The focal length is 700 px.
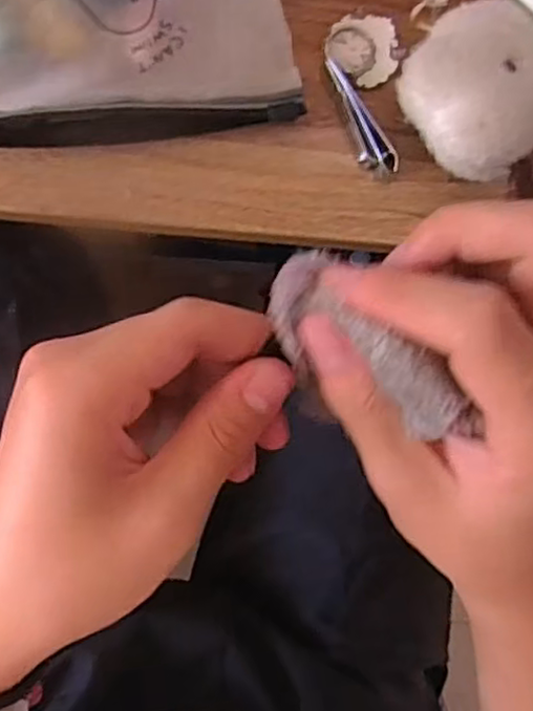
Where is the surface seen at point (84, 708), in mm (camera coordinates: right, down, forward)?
(-118, 228, 429)

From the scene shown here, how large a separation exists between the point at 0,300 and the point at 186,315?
0.993 ft

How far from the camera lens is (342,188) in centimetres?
31.7

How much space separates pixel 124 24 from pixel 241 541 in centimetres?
31.1

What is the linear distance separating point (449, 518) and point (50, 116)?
0.21 metres

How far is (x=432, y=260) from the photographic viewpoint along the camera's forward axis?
8.00 inches

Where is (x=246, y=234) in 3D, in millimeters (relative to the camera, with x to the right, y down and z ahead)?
(-10, -52, 308)

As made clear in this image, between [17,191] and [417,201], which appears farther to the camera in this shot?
[417,201]

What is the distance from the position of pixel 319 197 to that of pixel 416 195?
42 mm

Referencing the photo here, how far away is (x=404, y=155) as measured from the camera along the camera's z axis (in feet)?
1.06

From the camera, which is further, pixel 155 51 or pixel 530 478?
pixel 155 51

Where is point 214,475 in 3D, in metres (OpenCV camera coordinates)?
(-0.016, 0.036, 0.203)

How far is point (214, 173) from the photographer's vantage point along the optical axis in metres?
0.31

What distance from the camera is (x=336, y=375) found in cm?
20.4

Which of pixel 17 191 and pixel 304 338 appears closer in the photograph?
pixel 304 338

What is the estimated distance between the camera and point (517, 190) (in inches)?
12.22

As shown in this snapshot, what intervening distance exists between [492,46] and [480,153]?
1.66 inches

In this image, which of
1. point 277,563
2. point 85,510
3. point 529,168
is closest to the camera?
point 85,510

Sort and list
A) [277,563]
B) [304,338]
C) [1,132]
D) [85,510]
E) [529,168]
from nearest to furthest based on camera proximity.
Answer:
[85,510] < [304,338] < [1,132] < [529,168] < [277,563]

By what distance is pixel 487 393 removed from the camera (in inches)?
7.28

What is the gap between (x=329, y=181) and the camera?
31.6cm

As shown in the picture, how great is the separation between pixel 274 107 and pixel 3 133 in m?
0.11

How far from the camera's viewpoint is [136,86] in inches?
11.31
